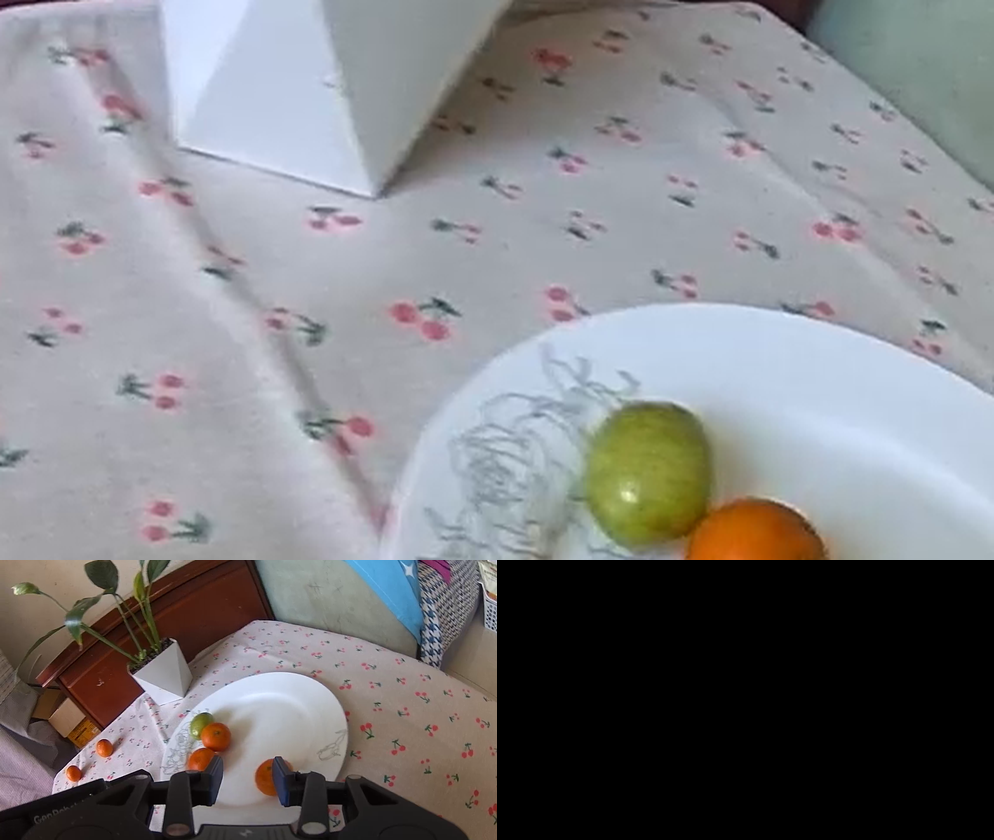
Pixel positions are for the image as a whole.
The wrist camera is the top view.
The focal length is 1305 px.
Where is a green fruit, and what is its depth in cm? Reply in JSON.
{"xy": [646, 472], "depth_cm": 25.9}
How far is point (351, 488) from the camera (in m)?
0.27
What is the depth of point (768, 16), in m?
0.50
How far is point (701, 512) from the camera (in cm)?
26.6
